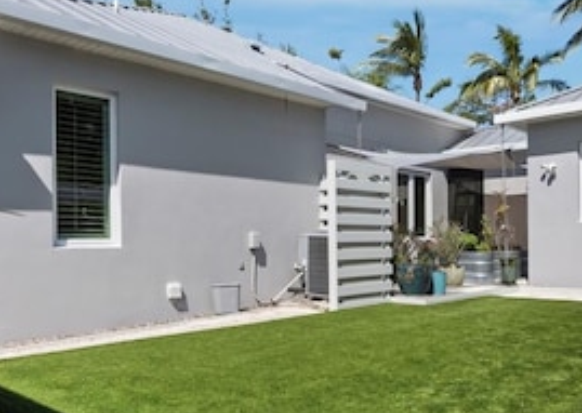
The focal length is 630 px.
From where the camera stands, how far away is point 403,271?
11619mm

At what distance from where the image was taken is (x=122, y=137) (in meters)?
9.18

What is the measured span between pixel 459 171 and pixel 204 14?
66.1ft

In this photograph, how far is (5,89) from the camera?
824 cm

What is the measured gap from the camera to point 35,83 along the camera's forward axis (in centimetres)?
850

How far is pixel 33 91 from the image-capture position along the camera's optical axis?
8.47 meters

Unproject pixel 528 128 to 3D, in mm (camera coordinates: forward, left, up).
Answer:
(12874, -5153, 1680)

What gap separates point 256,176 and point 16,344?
4.39m

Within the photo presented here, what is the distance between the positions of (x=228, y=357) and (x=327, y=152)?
7.16 m

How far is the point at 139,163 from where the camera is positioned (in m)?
9.35

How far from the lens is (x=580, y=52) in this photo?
24410 millimetres

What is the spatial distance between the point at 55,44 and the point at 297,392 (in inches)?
232

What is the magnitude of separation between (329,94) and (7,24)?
5278mm

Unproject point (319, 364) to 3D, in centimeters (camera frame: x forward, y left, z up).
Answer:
(612, -31, -154)

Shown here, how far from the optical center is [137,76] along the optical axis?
9.39 m

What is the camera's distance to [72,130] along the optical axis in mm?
8941

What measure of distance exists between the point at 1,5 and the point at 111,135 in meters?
2.09

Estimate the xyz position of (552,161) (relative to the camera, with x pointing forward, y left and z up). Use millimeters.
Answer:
(12410, -5488, 954)
